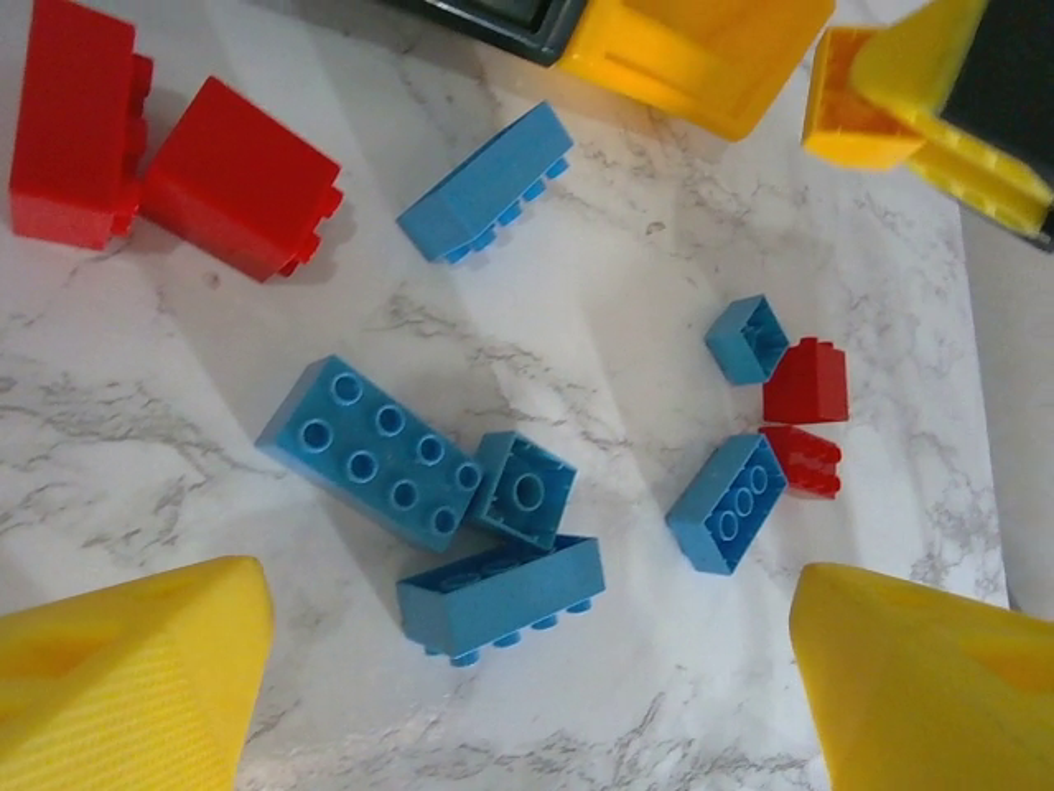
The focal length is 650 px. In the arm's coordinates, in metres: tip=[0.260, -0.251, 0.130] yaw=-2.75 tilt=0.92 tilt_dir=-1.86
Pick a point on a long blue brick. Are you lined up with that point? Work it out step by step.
Long blue brick: at (466, 605)
Spot straight below the gripper: (272, 539)
Gap right in the picture ≈ 0.047 m
Gap up in the picture ≈ -0.019 m
Picture right, in the arm's axes = (cos(yaw), sin(yaw)) = (cos(-2.75), sin(-2.75)) = (-0.924, -0.382)
Picture up, in the arm's axes = (-sin(yaw), cos(yaw)) = (0.382, -0.924)
Move = gap right × picture right + gap up × picture up = 0.047 × (-0.924, -0.382) + (-0.019) × (0.382, -0.924) = (-0.051, 0.000) m
Target = tip + move = (0.260, -0.251) + (-0.051, 0.000) = (0.209, -0.251) m
Distance to move = √((-0.051)² + 0.000²) = 0.051 m
Lined up (within 0.02 m)? 0.051 ≥ 0.02, so no
